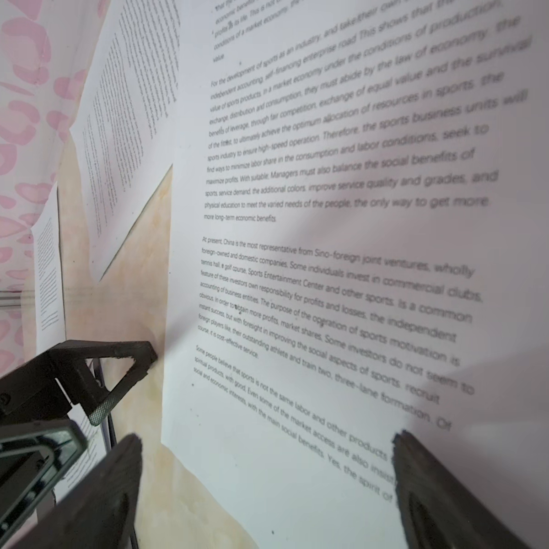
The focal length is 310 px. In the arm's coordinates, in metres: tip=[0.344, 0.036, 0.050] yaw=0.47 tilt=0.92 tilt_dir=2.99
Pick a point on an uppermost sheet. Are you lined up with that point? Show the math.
Uppermost sheet: pixel (122, 130)
Going straight down, the gripper lands at: (336, 411)
Gap right in the picture ≈ -0.221 m
Gap up in the picture ≈ 0.179 m
Picture right, in the arm's axes = (cos(yaw), sin(yaw)) = (cos(0.47), sin(0.47)) = (0.892, 0.453)
Picture up, in the arm's axes = (-sin(yaw), cos(yaw)) = (-0.453, 0.892)
Move = gap right × picture right + gap up × picture up = -0.221 × (0.892, 0.453) + 0.179 × (-0.453, 0.892) = (-0.278, 0.060) m
Target = tip + move = (0.344, 0.036) + (-0.278, 0.060) = (0.066, 0.096) m
Distance to move = √((-0.278)² + 0.060²) = 0.284 m
Lined up (within 0.02 m)? 0.284 ≥ 0.02, so no
